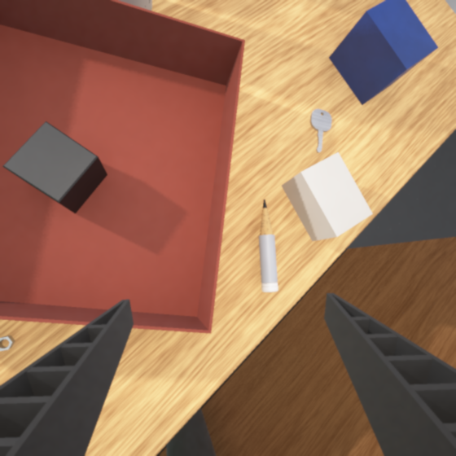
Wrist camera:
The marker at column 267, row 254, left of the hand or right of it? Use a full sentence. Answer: To center on the marker at column 267, row 254, the arm must translate right.
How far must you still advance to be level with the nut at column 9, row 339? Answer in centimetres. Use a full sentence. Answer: Moving straight along its axis, the tool tip reaches the level of the nut at column 9, row 339 after 7.9 centimetres.
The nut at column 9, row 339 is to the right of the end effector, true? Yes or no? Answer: No
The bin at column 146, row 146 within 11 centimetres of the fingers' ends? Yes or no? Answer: No
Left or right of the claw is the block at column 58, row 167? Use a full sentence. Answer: Measured against the claw, the block at column 58, row 167 lies left.
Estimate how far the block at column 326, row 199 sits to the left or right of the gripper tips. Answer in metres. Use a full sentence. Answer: The lateral shift required before the jaws line up with the block at column 326, row 199 is 0.094 metres to the right.
